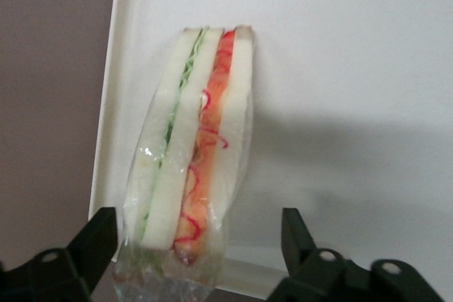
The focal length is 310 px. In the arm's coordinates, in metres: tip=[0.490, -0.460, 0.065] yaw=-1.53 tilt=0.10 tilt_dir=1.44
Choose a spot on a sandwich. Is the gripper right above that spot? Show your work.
Sandwich: at (195, 151)
Where the gripper would land: (201, 215)
Gap right in the image ~ 0.000 m
Gap up in the image ~ 0.039 m
Image right, in the arm's axes = (cos(yaw), sin(yaw)) = (cos(-1.53), sin(-1.53)) = (0.041, -0.999)
Image up, in the arm's axes = (-sin(yaw), cos(yaw)) = (0.999, 0.041)
Move = gap right * image right + gap up * image up = 0.000 * (0.041, -0.999) + 0.039 * (0.999, 0.041) = (0.039, 0.002) m
New position = tip + move = (0.490, -0.460) + (0.039, 0.002) = (0.529, -0.458) m
Distance to move = sqrt(0.039**2 + 0.002**2) = 0.039 m
Lined up (within 0.02 m)? 0.039 >= 0.02, so no
